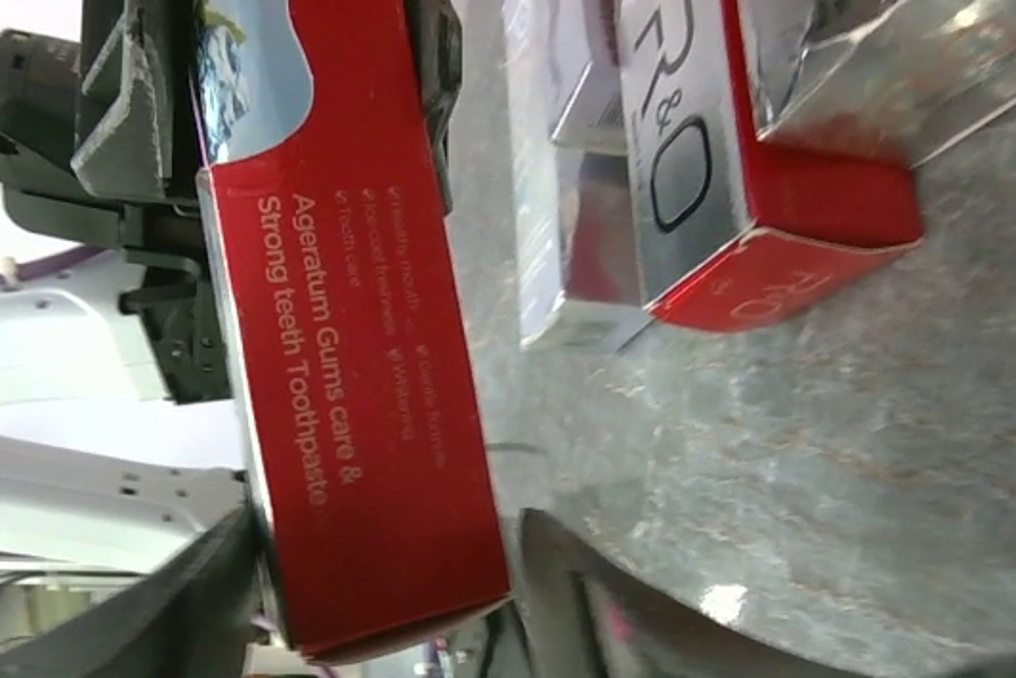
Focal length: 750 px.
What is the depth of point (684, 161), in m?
0.174
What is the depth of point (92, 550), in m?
0.422
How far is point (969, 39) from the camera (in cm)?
11.9
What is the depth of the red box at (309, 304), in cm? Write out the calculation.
Physical size ~ 3.8 cm
Edges: (229, 320), (453, 278)
Size in the image = sqrt((453 - 229)**2 + (320 - 278)**2) = 228 px
Distance from the camera = focal length * physical size / size in the image = 750 * 3.8 / 228 = 12.5 cm
